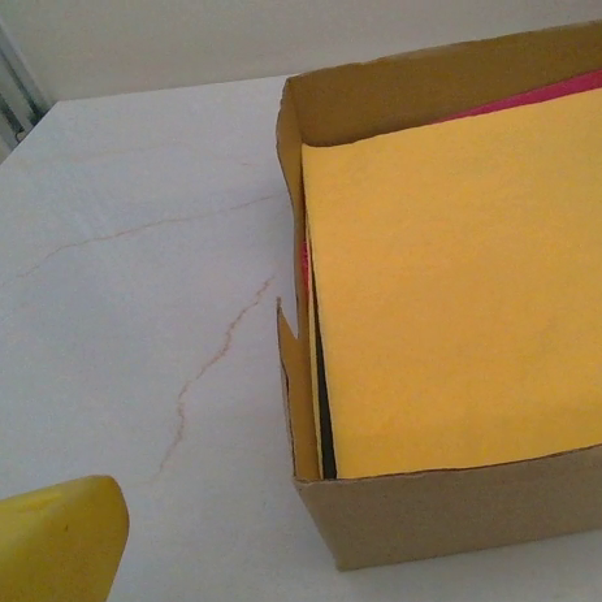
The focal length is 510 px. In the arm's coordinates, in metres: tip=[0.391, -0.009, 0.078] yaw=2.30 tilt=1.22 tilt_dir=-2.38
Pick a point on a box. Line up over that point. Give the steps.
Box: at (376, 520)
Where the gripper would land: (400, 601)
Error right in the image ≈ -0.002 m
Error up in the image ≈ 0.006 m
Image right, in the arm's axes = (cos(yaw), sin(yaw)) = (cos(2.30), sin(2.30)) = (-0.666, 0.746)
Image up, in the arm's axes = (-sin(yaw), cos(yaw)) = (-0.746, -0.666)
Move = error right · image right + error up · image up = -0.002 · (-0.666, 0.746) + 0.006 · (-0.746, -0.666) = (-0.003, -0.005) m
Target = tip + move = (0.391, -0.009) + (-0.003, -0.005) = (0.388, -0.014) m
Length of the move = √((-0.003)² + (-0.005)²) = 0.006 m
Lined up before moving (within 0.02 m)? 0.006 < 0.02, so yes
